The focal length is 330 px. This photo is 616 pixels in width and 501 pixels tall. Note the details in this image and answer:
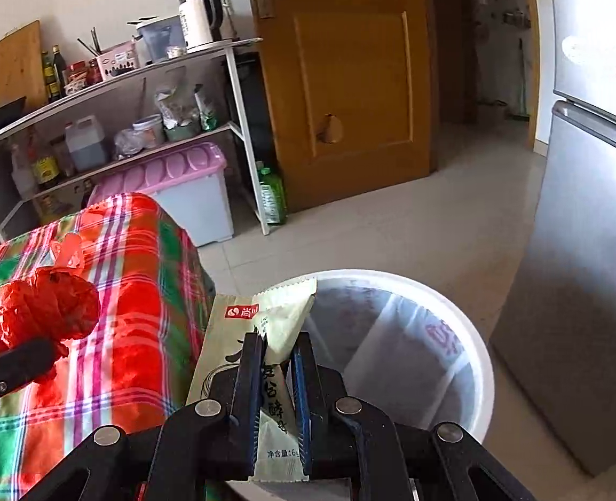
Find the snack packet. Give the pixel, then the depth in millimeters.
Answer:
(264,327), 123 millimeters

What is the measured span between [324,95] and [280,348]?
4.018 feet

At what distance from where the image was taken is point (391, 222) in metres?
1.27

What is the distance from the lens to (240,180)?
4.826 ft

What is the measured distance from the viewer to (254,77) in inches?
43.24

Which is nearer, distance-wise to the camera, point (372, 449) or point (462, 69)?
point (372, 449)

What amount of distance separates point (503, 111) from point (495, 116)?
0.15m

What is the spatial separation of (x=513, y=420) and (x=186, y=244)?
0.78m

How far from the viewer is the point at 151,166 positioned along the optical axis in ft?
3.83

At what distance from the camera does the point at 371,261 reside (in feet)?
3.59

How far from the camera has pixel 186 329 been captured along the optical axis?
0.31 meters

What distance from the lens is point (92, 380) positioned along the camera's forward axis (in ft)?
0.61

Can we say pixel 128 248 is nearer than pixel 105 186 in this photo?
Yes

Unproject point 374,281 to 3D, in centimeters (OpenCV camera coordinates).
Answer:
(6.7, 3.0, 32.5)

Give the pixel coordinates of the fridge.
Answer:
(606,276)

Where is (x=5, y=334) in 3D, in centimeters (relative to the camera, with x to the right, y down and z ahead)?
(-14.1, 3.9, 10.2)

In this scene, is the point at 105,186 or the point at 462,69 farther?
the point at 462,69

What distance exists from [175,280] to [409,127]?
131.8cm

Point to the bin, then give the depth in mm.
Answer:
(478, 362), 226 mm

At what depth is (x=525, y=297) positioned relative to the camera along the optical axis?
57.5 cm
